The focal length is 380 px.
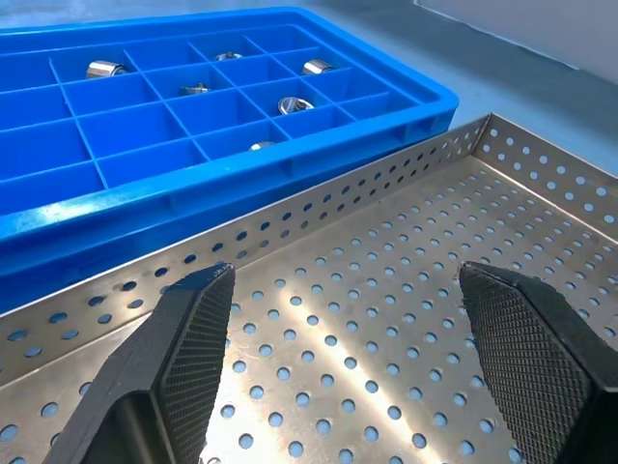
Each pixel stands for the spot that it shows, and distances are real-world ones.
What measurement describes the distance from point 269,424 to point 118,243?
4.61 inches

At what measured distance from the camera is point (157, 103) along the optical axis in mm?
283

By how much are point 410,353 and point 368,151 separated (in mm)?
139

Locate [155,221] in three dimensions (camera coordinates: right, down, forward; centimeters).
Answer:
(-7.8, -0.6, 20.2)

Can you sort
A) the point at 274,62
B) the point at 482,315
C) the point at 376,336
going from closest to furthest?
the point at 482,315
the point at 376,336
the point at 274,62

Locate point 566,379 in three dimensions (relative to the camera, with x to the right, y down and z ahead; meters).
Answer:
(0.044, 0.024, 0.063)

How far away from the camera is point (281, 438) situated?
0.166 m

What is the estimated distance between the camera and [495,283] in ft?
0.279

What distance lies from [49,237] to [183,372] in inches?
5.77

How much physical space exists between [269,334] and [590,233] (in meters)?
0.252

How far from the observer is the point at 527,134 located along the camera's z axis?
0.299 metres

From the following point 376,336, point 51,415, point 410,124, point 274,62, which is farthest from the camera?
point 274,62

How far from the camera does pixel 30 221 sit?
16.5 centimetres

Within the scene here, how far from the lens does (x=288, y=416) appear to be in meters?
0.173

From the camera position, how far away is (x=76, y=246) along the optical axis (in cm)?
18.2

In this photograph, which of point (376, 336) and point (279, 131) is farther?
point (279, 131)

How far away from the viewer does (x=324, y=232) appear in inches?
10.13

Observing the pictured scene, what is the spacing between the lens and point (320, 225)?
25.7 centimetres

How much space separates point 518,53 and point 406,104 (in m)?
0.364

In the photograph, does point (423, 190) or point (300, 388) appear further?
point (423, 190)

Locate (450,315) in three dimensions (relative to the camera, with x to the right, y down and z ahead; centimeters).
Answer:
(8.5, 4.8, 22.1)

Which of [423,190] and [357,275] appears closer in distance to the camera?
[357,275]
